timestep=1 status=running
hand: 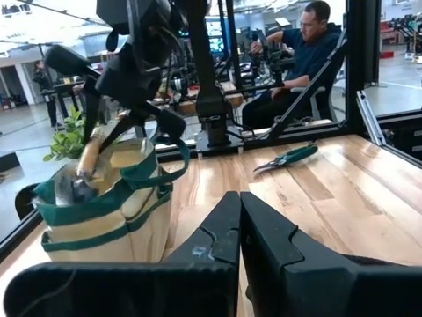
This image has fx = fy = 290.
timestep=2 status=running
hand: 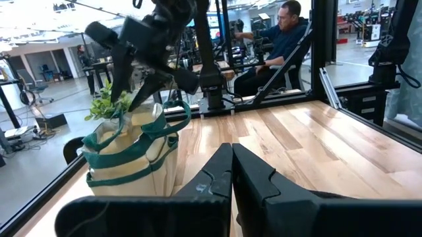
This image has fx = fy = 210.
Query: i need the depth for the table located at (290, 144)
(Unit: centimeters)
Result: I'd estimate 52 centimeters.
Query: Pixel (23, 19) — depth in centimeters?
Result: Approximately 342 centimeters.
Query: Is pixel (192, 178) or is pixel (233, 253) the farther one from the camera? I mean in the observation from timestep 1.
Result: That would be pixel (192, 178).
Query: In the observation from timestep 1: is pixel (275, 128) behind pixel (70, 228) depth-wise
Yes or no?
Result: Yes.
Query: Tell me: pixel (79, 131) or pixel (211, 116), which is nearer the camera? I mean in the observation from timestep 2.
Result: Should be pixel (211, 116).
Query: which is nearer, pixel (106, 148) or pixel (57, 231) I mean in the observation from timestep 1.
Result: The closer one is pixel (57, 231).
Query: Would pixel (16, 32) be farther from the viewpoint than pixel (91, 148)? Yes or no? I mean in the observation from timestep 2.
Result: Yes.
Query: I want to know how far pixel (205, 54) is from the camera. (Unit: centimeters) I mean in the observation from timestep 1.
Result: Roughly 65 centimeters.
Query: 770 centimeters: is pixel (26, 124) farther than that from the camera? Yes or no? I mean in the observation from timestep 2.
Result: No.
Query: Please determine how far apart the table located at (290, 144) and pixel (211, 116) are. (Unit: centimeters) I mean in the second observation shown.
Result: Estimated: 34 centimeters.
